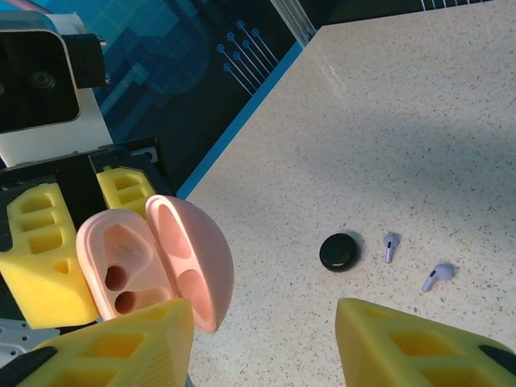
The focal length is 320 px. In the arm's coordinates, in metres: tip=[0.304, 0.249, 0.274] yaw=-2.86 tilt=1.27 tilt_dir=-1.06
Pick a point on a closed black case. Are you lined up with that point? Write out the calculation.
Closed black case: at (339, 251)
Spot straight below the gripper: below the picture
Offset right in the picture ≈ -0.062 m
Offset up in the picture ≈ 0.168 m
Picture right, in the arm's axes = (cos(yaw), sin(yaw)) = (cos(-2.86), sin(-2.86)) = (-0.961, -0.278)
Picture up, in the arm's axes = (-sin(yaw), cos(yaw)) = (0.278, -0.961)
Move = offset right × picture right + offset up × picture up = -0.062 × (-0.961, -0.278) + 0.168 × (0.278, -0.961) = (0.106, -0.144) m
Goal = tip + move = (0.304, 0.249) + (0.106, -0.144) = (0.410, 0.105) m
Length of the move = √(0.106² + (-0.144)²) = 0.179 m
Lined up (within 0.02 m)? 0.179 ≥ 0.02, so no
